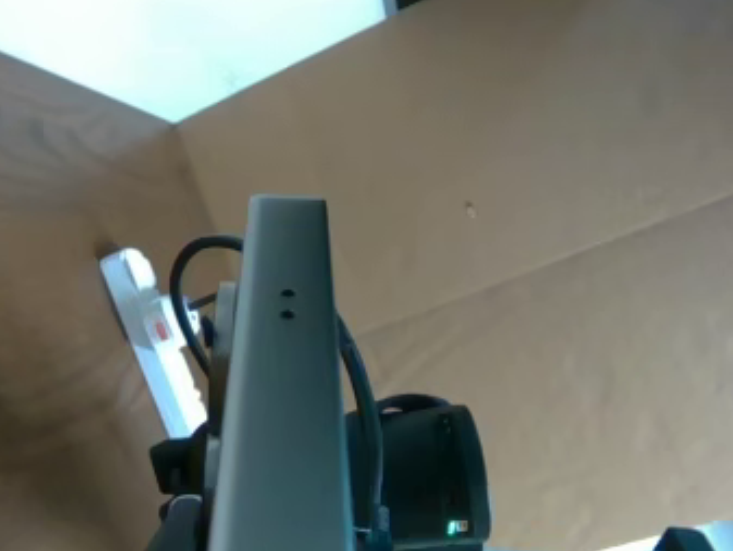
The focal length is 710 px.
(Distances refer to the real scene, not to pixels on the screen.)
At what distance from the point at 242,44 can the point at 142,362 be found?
17.78 inches

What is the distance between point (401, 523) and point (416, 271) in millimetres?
774

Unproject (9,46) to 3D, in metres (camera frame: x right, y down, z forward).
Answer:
(-0.334, -0.215, 0.622)

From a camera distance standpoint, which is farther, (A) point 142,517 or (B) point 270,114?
(B) point 270,114

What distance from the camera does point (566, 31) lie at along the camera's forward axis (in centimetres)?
100.2

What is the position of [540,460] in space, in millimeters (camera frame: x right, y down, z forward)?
(239, 260, 1035)

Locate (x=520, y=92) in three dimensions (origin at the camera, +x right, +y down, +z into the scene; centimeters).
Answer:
(20.6, -25.0, 101.4)

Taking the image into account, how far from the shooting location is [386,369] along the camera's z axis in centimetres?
105.4

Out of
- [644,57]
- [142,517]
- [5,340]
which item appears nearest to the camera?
[5,340]

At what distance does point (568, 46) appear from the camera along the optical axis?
100.3 cm

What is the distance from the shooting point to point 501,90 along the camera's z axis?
101.7 cm

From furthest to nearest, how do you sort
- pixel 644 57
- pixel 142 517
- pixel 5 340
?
pixel 644 57
pixel 142 517
pixel 5 340

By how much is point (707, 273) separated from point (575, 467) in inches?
12.32

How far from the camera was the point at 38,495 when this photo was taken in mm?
438

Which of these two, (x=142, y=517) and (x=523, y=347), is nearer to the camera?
(x=142, y=517)

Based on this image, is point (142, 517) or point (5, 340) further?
point (142, 517)

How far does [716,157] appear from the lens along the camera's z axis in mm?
993

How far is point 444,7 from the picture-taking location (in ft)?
3.339

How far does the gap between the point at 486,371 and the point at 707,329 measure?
0.289 m

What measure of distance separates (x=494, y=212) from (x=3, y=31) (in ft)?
2.215

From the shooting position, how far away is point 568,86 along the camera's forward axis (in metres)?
1.006

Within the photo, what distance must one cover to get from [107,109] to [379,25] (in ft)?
1.361

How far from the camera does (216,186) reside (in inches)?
42.15
